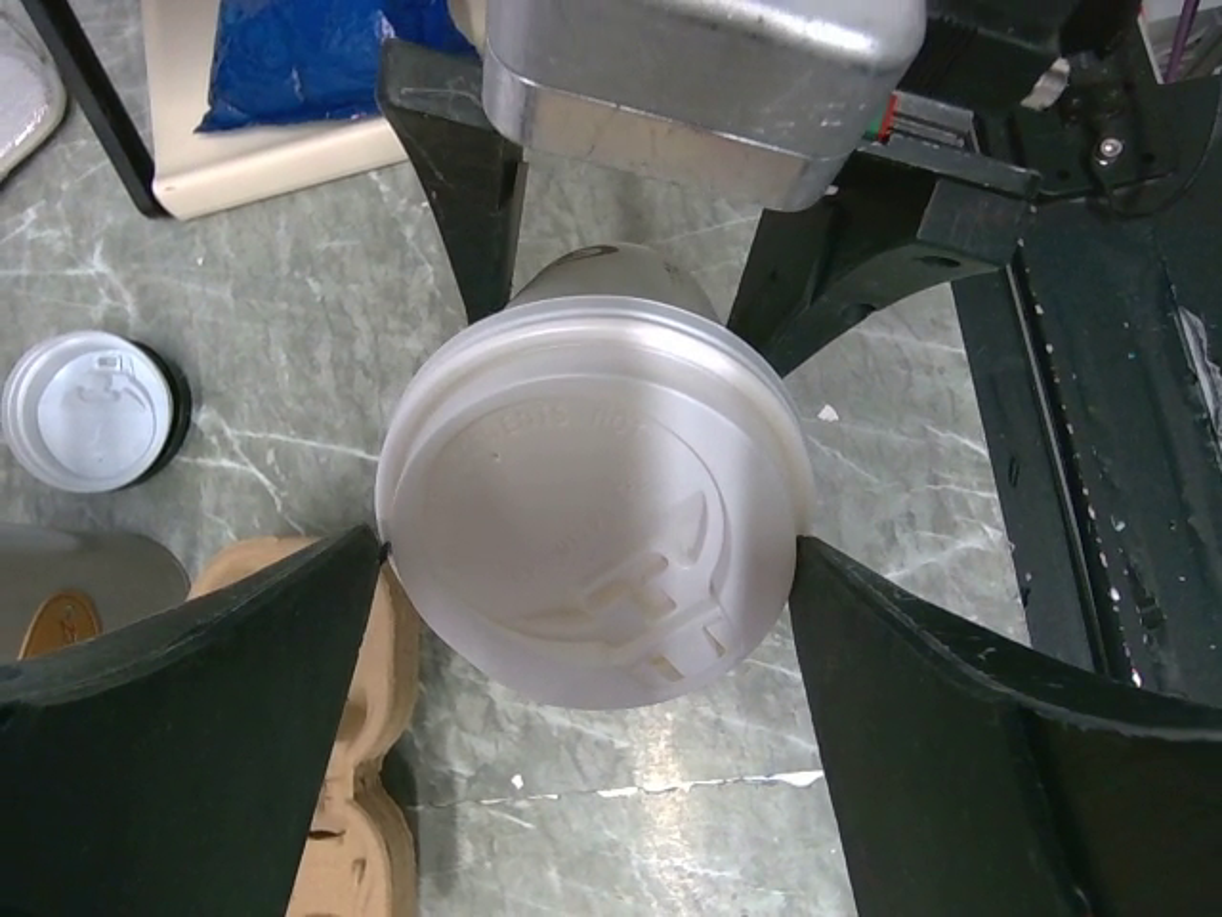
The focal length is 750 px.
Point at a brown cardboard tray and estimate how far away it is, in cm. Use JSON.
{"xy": [363, 726], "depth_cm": 33.2}
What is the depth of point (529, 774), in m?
0.38
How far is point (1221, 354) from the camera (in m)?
0.35
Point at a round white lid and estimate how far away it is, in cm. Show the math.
Position in the image: (596, 505)
Endpoints: (375, 502), (810, 502)
Size in pixels = 810 - 375 = 435 px
True size ≈ 8.5 cm
Distance from the camera = focal length * true size / size in pixels = 750 * 8.5 / 435 = 14.7 cm
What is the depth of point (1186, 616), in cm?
33.8
